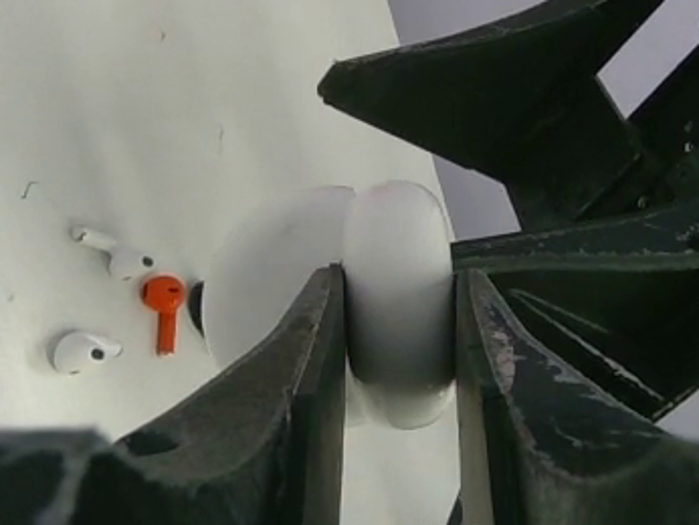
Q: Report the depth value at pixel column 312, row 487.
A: ~95 mm
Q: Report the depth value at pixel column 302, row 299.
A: ~128 mm
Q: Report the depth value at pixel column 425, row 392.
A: ~142 mm
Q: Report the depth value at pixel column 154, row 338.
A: ~327 mm
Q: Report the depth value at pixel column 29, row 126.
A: ~284 mm
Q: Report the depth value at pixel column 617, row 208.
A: ~236 mm
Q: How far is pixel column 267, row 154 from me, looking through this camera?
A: ~444 mm
